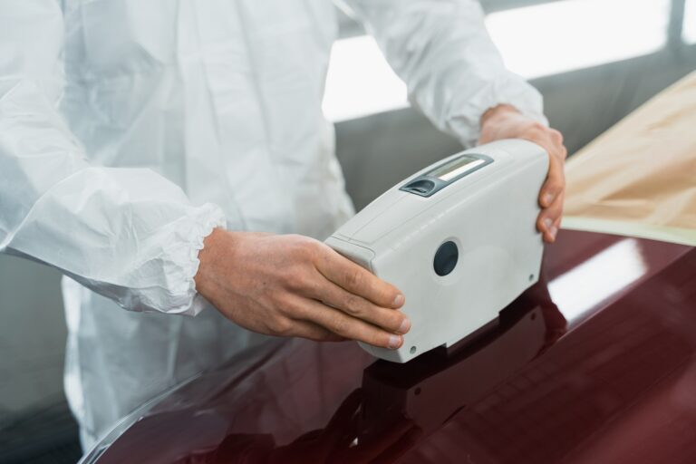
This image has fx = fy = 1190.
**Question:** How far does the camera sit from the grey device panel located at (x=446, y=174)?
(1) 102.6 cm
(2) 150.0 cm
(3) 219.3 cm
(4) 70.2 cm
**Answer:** (1)

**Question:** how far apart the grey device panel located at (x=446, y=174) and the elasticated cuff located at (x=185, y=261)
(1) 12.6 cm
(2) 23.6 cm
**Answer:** (2)

